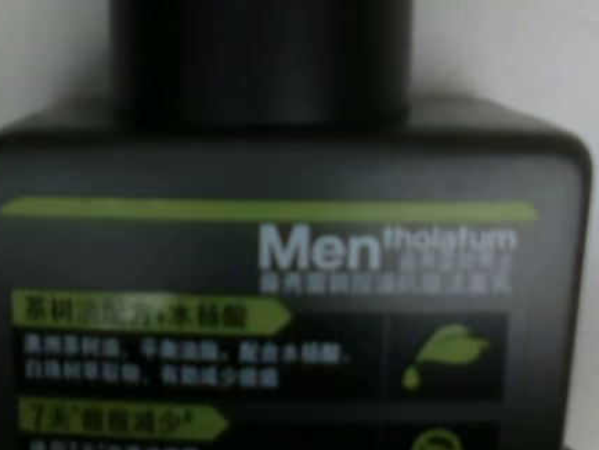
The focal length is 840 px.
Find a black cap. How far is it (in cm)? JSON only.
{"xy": [264, 22], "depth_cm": 7.5}
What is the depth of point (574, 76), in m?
0.106
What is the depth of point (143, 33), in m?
0.079
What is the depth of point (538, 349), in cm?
7.3
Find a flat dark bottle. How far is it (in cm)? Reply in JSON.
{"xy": [259, 353], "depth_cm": 7.3}
